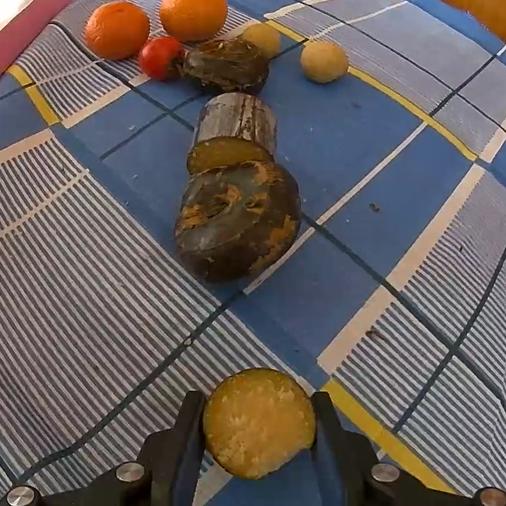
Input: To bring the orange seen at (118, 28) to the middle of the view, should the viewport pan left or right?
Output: left
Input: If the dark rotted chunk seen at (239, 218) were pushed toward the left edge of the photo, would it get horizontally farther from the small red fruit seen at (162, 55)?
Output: no
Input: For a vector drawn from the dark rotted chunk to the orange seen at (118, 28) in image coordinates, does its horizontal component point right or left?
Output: left
